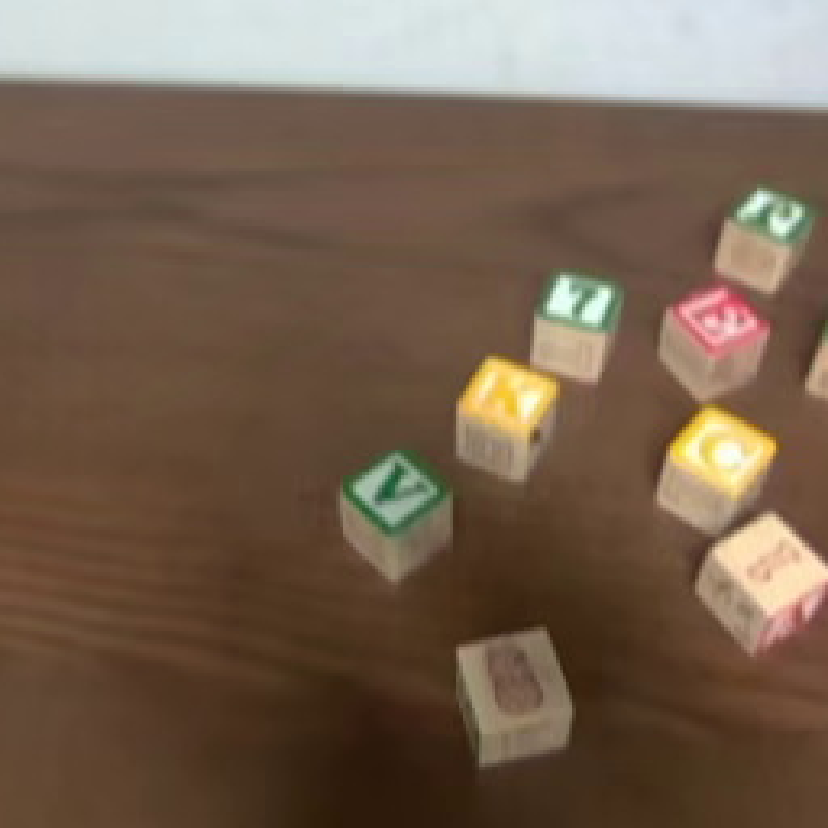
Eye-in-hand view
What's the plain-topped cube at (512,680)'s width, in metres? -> ~0.033 metres
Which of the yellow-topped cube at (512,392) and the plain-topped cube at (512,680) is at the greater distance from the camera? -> the yellow-topped cube
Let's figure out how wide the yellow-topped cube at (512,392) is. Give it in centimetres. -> ~3.5 centimetres
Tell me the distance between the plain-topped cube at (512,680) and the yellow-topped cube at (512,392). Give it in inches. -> ~4.6 inches
